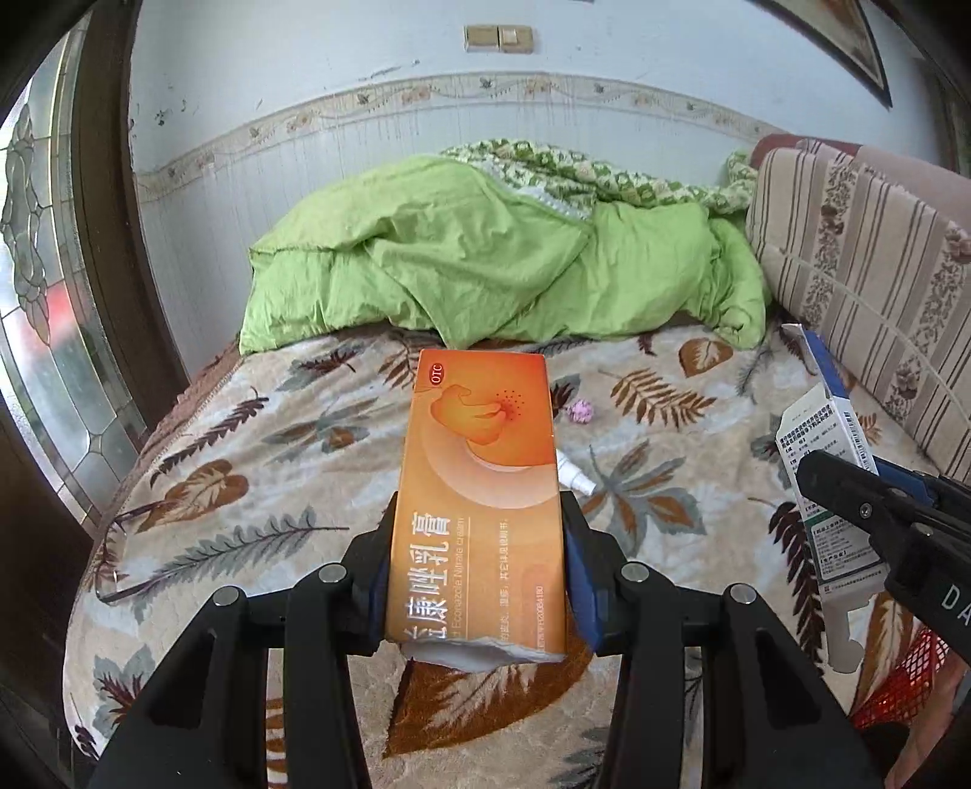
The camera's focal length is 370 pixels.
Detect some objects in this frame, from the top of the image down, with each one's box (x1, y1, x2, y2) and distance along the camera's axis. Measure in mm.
green blanket: [240, 140, 766, 353], 575 mm
small pink flower: [567, 399, 593, 424], 432 mm
white tube: [556, 450, 596, 496], 352 mm

